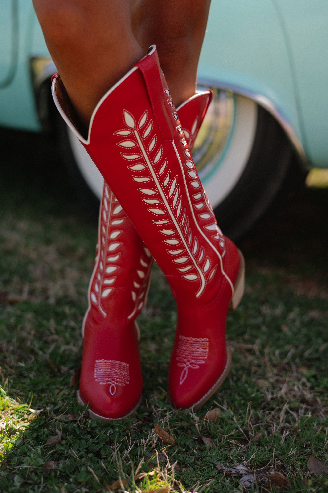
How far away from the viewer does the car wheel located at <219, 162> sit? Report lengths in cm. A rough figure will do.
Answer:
192 centimeters
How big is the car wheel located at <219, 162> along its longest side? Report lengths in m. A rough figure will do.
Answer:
0.65 meters
